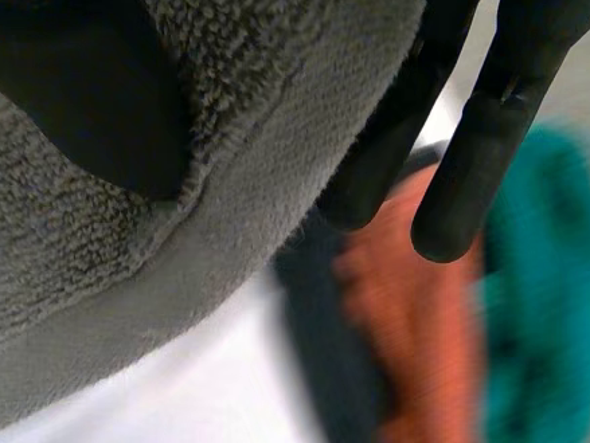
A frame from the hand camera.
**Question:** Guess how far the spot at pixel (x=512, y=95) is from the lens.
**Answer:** In camera coordinates, the spot at pixel (x=512, y=95) has a depth of 12 centimeters.

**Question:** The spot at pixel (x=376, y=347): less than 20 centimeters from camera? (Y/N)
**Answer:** N

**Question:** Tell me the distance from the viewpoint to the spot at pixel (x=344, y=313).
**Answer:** The spot at pixel (x=344, y=313) has a depth from the camera of 30 centimeters.

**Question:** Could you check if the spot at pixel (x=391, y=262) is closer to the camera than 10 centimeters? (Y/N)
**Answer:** N

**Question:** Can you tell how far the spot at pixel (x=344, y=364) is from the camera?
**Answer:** The spot at pixel (x=344, y=364) sits 30 centimeters from the camera.

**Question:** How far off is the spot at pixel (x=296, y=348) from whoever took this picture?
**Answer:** The range from the camera to the spot at pixel (x=296, y=348) is 30 centimeters.

